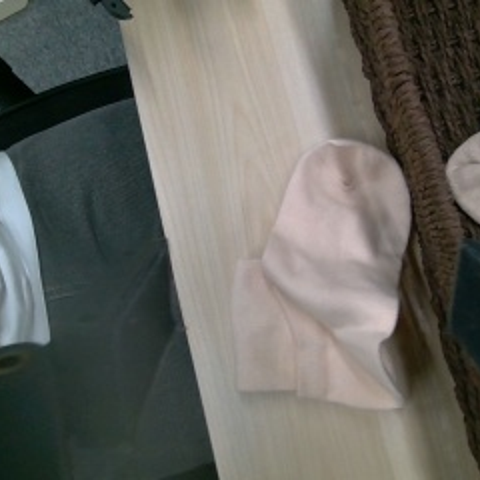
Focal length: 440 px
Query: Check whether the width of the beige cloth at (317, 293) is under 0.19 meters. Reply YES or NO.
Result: YES
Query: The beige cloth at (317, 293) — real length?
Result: Around 0.163 meters
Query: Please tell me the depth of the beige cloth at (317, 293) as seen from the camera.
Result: Around 0.278 meters
